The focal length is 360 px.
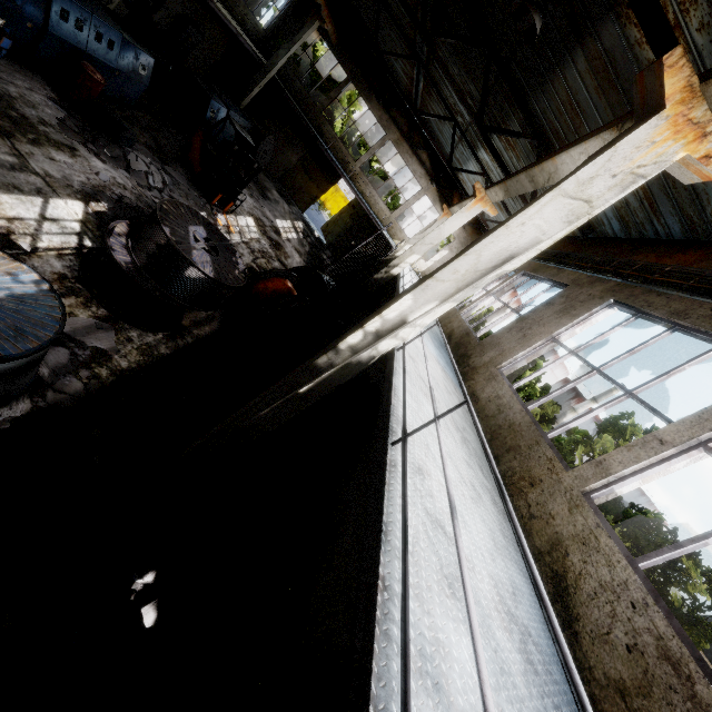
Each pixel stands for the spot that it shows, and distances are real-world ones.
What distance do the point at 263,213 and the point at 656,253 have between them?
623 inches

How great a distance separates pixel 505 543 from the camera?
3.79m

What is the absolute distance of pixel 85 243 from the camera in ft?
22.8

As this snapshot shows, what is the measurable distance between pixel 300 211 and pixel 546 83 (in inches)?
764

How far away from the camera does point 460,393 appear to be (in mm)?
7766

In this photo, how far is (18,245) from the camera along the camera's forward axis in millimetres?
5758

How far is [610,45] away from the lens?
20.3 ft

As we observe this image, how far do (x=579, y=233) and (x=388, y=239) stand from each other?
11799 millimetres

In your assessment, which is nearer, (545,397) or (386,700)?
(386,700)

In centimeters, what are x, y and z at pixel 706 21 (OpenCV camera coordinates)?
(455, -434, 462)

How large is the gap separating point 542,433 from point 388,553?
4.61m

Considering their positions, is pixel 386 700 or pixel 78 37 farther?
pixel 78 37

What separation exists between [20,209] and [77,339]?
8.94 feet

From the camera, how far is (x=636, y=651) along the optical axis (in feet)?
9.18

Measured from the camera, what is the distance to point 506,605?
9.08ft

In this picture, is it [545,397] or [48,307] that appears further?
[545,397]

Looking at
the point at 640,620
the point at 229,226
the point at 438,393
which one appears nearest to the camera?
the point at 640,620

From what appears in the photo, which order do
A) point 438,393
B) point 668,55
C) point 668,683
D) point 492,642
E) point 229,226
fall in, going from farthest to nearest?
point 229,226
point 438,393
point 668,55
point 668,683
point 492,642

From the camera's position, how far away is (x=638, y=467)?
4066 millimetres

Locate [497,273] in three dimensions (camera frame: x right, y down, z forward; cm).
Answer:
(156, -91, 392)

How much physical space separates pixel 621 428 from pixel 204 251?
98.7ft

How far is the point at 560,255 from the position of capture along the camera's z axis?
36.7 ft

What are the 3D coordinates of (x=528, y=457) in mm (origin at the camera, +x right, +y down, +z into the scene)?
(2525, 1486, 5195)
